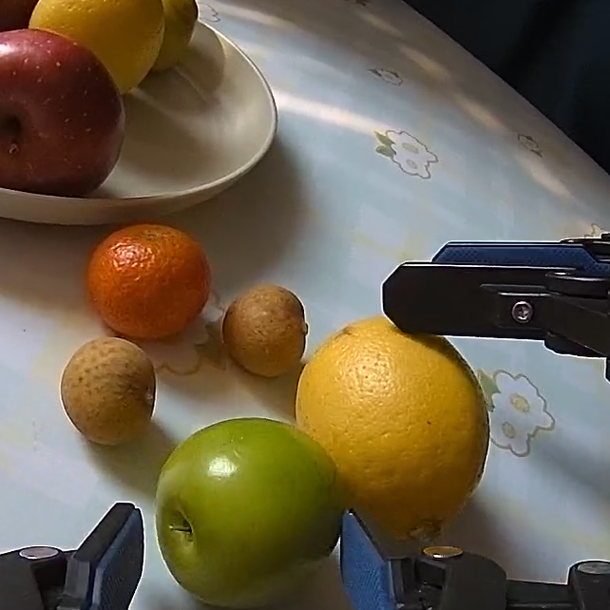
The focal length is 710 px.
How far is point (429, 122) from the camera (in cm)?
41.4
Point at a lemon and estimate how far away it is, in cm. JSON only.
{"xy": [98, 20], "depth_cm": 24.6}
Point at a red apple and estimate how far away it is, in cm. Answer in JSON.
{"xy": [22, 110], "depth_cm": 19.8}
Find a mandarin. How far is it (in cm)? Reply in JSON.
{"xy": [147, 281], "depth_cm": 20.3}
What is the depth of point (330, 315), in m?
0.262
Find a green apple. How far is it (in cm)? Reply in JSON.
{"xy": [245, 511], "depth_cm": 14.0}
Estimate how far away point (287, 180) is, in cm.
31.1
